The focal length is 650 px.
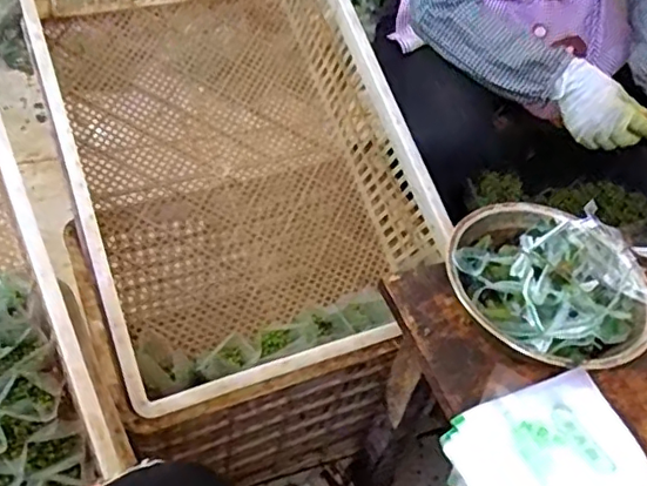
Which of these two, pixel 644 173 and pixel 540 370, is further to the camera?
pixel 644 173

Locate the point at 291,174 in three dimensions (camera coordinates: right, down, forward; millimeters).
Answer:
(-50, -106, 1002)

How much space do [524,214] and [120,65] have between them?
2.183 ft

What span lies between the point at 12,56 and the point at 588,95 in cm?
133.6

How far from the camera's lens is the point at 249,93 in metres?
1.064

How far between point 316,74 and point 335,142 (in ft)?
0.402

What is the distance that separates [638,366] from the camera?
0.649m

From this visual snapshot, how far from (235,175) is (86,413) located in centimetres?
44.8

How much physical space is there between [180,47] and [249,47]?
11.8cm

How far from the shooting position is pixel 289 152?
101.5 centimetres

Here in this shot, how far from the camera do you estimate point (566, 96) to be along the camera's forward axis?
863mm

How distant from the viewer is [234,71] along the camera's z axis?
3.502 ft

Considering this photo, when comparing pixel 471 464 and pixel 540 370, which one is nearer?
pixel 471 464

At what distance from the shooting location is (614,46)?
1094 millimetres

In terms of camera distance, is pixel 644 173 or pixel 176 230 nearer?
pixel 176 230

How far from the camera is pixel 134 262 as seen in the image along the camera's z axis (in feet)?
2.965

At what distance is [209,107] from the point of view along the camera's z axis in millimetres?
1014

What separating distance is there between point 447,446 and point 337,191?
522 mm

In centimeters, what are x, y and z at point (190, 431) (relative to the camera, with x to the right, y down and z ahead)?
(-15.4, 21.8, 75.3)

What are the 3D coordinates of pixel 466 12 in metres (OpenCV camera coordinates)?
(0.189, -0.307, 0.880)

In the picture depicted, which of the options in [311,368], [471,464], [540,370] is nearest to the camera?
[471,464]

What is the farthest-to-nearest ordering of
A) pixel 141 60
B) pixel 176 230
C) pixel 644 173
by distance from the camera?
pixel 644 173 > pixel 141 60 > pixel 176 230

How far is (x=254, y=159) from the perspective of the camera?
0.991 metres
